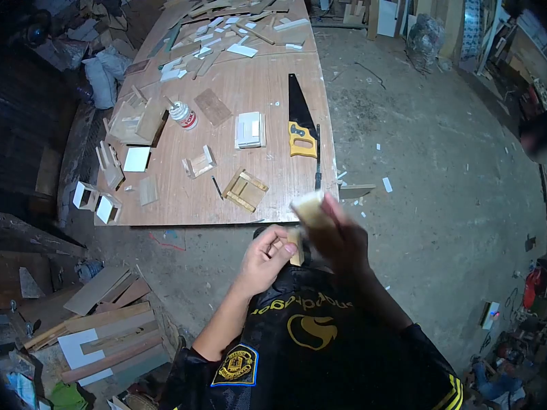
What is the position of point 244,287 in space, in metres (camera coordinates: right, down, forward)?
(-0.047, 0.129, 0.312)

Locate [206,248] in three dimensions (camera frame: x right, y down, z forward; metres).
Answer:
(-0.514, 0.329, 1.543)

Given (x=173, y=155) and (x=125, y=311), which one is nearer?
(x=173, y=155)

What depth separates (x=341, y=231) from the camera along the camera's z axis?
0.287m

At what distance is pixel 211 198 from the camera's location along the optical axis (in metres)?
0.766

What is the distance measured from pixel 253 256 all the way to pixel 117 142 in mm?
1140

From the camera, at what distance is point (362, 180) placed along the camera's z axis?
1454mm

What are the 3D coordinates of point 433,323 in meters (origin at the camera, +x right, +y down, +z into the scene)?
(1.498, 1.104, 1.301)

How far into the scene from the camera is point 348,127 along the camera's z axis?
59.25 inches

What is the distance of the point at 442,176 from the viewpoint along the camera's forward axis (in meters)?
1.422

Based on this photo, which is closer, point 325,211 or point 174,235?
point 325,211

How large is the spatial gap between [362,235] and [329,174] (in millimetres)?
461

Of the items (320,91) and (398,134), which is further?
(398,134)

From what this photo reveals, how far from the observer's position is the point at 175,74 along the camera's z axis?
2.878 ft

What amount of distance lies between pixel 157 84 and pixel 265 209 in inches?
37.30

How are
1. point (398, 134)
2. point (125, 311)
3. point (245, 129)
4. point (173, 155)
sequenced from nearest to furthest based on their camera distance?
point (245, 129), point (173, 155), point (125, 311), point (398, 134)

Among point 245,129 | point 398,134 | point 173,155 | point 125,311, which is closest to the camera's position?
point 245,129

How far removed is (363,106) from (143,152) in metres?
1.628

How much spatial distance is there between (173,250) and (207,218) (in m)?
1.050

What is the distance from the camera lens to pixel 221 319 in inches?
12.69

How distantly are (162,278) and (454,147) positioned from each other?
3020mm

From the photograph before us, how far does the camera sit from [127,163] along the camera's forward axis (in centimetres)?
81.7

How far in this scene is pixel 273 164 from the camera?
75.5 cm
